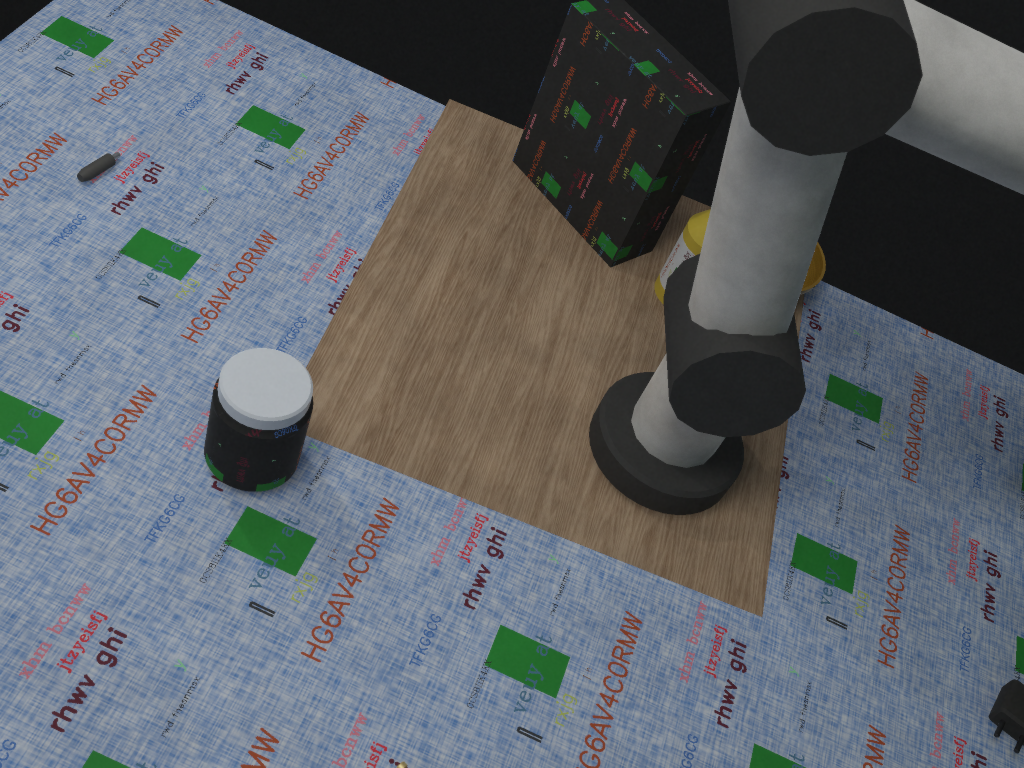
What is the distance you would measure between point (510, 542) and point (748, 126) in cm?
38.7

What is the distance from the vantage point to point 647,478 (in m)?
1.01

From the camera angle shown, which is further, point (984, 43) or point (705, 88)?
point (705, 88)

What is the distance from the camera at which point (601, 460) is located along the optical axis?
1.03 meters

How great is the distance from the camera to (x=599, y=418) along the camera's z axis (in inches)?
40.88

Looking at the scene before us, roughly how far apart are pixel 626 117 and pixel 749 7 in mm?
403

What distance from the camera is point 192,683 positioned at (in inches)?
32.30

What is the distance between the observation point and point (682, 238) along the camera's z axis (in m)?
1.16

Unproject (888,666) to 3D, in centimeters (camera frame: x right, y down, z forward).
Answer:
(31.6, 23.7, 100.0)

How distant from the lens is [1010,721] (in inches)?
38.56

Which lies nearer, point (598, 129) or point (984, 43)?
point (984, 43)

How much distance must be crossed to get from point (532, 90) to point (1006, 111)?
5.741 ft

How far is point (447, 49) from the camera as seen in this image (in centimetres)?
242.1

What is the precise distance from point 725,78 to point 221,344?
75.12 inches

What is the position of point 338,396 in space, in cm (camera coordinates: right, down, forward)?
(-14.7, 1.1, 101.1)

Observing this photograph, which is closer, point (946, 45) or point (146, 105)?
point (946, 45)

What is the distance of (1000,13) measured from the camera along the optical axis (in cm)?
326.1
